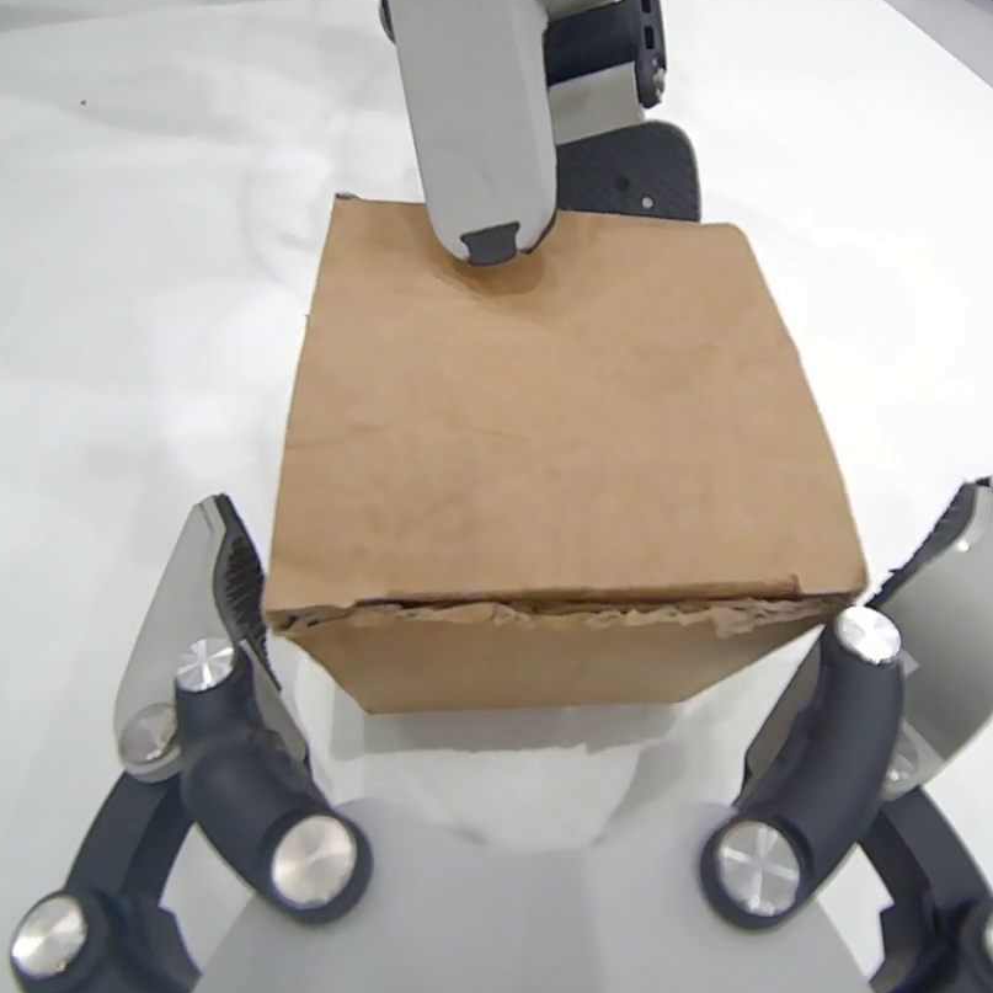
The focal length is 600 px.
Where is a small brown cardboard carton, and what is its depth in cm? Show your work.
Pixel: (561, 476)
Endpoints: (284, 450), (843, 487)
Size in the image = √((843 − 284)² + (487 − 450)²) = 560 px
True size ≈ 7.8 cm
Depth = focal length × true size / size in the image = 600 × 7.8 / 560 = 8.4 cm
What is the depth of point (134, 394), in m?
0.18
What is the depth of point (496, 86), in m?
0.09
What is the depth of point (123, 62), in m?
0.27
